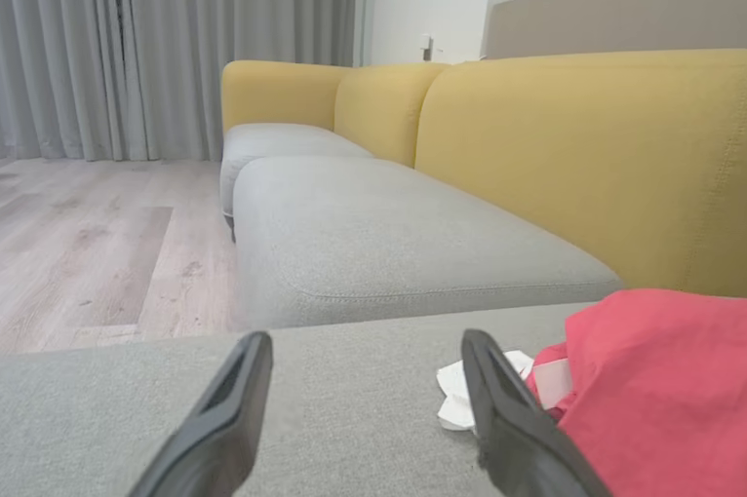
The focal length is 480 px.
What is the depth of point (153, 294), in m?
1.33
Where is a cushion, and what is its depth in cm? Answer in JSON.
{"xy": [370, 244], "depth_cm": 71.1}
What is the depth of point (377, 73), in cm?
201.9
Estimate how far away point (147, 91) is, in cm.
309.5
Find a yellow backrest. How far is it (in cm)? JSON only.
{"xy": [673, 156], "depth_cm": 70.9}
